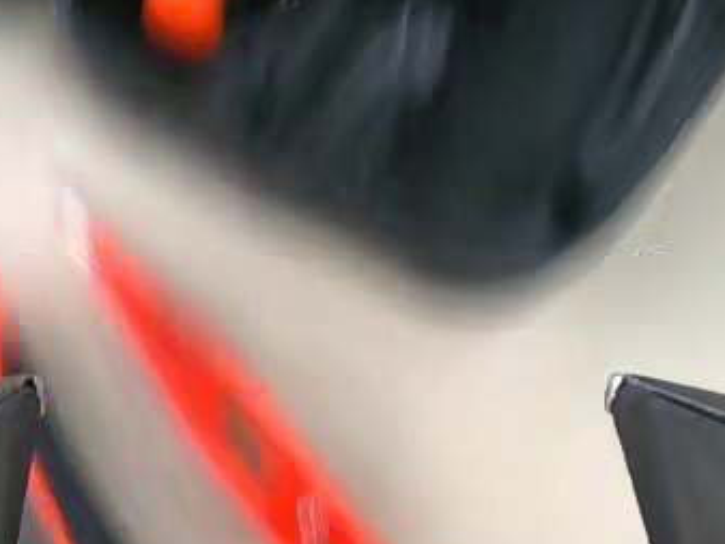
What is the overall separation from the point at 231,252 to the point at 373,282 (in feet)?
0.11

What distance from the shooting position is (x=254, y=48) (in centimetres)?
19.7

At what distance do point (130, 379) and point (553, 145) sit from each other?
0.363ft

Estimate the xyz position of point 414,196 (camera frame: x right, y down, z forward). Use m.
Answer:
(0.011, -0.016, 0.187)

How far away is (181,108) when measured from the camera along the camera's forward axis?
0.605 feet

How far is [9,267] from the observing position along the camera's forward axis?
0.18 m

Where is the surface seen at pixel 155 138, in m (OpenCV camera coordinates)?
(-0.048, -0.031, 0.198)

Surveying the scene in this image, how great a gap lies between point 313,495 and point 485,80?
0.10 meters

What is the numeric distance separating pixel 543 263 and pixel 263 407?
6.9 centimetres

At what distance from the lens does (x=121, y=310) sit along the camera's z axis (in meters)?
0.18

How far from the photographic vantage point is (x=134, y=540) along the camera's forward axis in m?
0.17

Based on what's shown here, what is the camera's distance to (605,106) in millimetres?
215

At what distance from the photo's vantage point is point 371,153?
19.0 cm

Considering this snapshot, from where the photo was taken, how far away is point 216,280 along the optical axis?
187 mm

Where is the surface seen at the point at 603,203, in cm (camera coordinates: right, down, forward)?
(5.2, -1.5, 19.7)

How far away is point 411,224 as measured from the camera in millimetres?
184

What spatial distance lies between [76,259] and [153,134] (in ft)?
0.12

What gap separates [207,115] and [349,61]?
3.7cm
